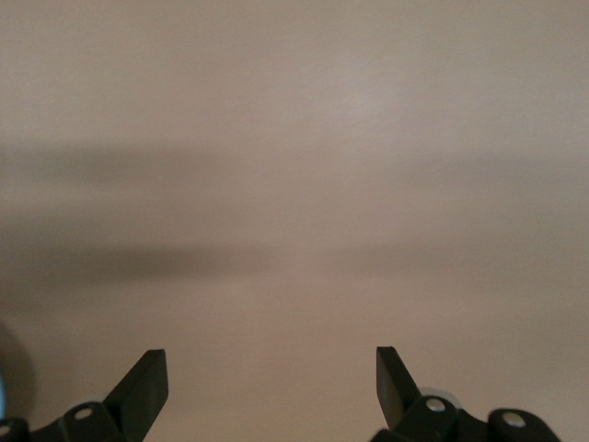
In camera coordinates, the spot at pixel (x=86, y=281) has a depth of 33.6 cm.
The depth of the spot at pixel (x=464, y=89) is 34.7 cm.
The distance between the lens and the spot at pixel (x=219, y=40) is 30.3 cm.
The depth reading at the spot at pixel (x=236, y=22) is 30.1 cm.
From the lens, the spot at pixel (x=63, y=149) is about 30.5 cm away.
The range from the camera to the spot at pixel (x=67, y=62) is 28.9 cm.
